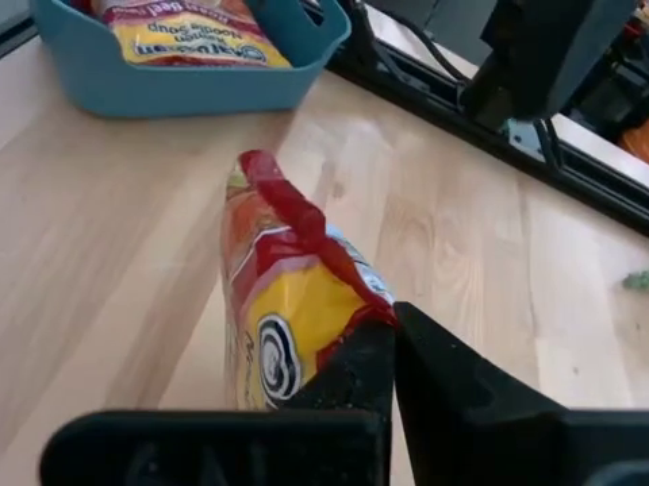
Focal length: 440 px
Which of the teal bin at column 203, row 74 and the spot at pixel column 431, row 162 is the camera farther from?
spot at pixel column 431, row 162
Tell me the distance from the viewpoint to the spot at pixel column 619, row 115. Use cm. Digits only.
256.3
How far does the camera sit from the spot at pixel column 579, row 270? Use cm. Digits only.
39.9
